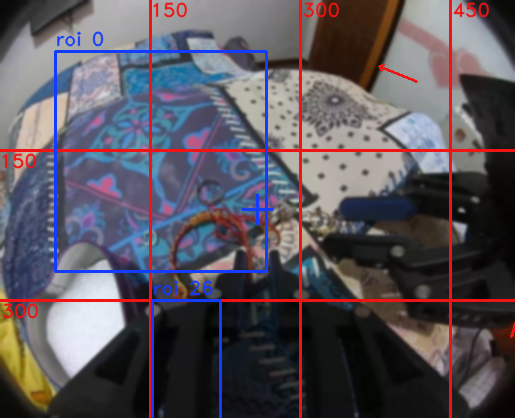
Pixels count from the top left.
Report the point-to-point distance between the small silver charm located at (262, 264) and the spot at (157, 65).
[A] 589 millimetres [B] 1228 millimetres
[A] 589 millimetres
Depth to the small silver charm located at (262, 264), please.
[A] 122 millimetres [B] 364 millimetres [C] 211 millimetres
[A] 122 millimetres
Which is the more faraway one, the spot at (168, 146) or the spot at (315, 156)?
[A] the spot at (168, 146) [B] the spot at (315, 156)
[B] the spot at (315, 156)
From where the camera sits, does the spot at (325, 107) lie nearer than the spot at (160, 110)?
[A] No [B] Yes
[A] No
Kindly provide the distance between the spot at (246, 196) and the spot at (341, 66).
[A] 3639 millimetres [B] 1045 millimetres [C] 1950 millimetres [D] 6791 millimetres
[C] 1950 millimetres
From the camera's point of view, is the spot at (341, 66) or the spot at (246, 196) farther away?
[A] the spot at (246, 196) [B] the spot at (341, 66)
[B] the spot at (341, 66)
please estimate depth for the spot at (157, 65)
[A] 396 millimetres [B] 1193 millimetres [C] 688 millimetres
[A] 396 millimetres
